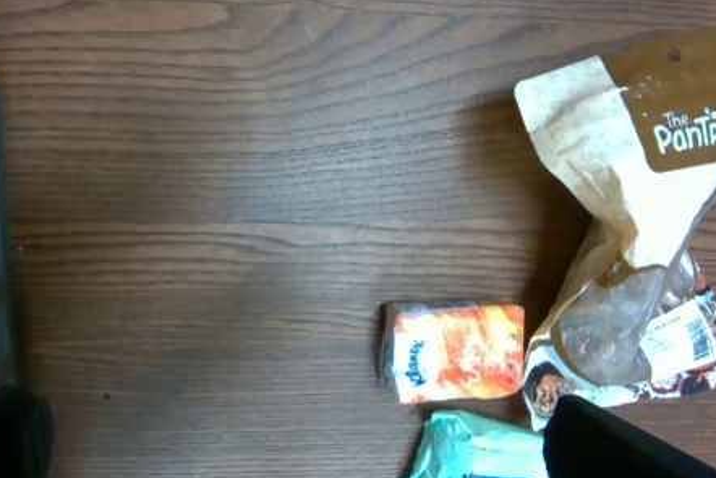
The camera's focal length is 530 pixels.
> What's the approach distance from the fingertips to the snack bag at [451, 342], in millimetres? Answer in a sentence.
The fingertips would draw level with the snack bag at [451, 342] after a forward move of 163 mm.
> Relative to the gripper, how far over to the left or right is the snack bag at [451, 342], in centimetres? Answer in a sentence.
The lateral move that lines the hand up with the snack bag at [451, 342] is 8.7 cm to the right.
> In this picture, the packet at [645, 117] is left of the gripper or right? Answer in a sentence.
To line up with the packet at [645, 117], the gripper must shift right.
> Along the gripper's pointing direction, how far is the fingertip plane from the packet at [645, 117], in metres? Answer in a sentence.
The packet at [645, 117] lies ahead of the gripper tips, along the gripper axis, by 0.175 m.
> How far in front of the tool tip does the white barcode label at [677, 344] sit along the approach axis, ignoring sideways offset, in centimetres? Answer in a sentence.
The forward offset of the white barcode label at [677, 344] from the gripper's fingertips along the gripper's pointing direction is 17.3 cm.
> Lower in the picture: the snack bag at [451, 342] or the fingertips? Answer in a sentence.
In the picture, the fingertips appear lower than the snack bag at [451, 342].
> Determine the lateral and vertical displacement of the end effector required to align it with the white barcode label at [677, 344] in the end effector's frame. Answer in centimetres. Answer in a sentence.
Aligning the claw with the white barcode label at [677, 344] in the gripper's own frame takes 22.4 cm to the right and 12.0 cm down.
